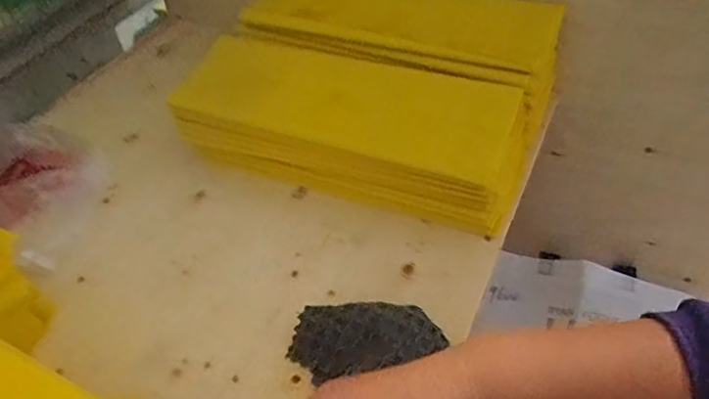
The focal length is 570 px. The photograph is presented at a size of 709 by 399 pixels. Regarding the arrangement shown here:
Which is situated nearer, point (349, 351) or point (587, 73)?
point (349, 351)

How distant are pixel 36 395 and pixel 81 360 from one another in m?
0.11

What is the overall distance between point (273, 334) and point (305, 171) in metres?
0.19

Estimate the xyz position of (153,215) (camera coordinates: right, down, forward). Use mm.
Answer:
(-224, 18, 632)

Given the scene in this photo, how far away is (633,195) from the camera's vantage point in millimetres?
791

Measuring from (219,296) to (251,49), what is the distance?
30.7cm

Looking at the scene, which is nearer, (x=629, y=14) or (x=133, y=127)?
(x=629, y=14)

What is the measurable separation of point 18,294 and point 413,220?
0.36 metres

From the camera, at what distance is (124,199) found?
0.65 m

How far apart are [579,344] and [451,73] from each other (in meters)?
0.37

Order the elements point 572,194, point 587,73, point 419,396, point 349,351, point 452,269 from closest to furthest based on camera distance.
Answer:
1. point 419,396
2. point 349,351
3. point 452,269
4. point 587,73
5. point 572,194

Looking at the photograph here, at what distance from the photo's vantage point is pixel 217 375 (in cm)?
48.2

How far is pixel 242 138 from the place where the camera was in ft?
2.02

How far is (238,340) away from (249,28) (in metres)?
0.41

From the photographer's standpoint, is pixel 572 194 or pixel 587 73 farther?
pixel 572 194

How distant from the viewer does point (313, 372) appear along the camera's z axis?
0.47m

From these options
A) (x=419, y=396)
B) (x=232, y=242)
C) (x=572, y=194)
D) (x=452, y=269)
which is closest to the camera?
(x=419, y=396)

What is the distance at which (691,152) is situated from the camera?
71.7cm

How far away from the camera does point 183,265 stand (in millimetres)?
576

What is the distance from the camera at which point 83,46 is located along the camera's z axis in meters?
0.94

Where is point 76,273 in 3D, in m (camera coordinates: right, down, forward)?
(-0.279, 0.074, 0.572)

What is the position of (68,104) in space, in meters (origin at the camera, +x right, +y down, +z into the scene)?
(-0.389, -0.130, 0.772)

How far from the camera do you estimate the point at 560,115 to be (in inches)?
29.60
